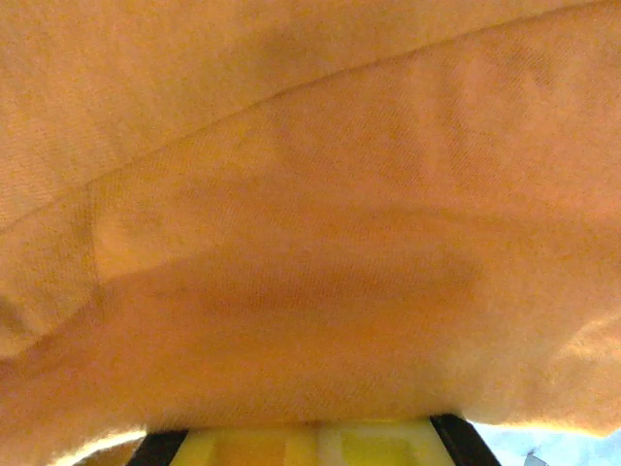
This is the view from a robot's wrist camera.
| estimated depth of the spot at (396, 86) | 66 mm |
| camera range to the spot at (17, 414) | 77 mm |
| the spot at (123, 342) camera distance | 78 mm |
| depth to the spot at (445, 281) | 78 mm |
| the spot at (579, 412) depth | 92 mm |
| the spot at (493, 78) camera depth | 67 mm |
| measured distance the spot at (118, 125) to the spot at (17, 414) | 63 mm |
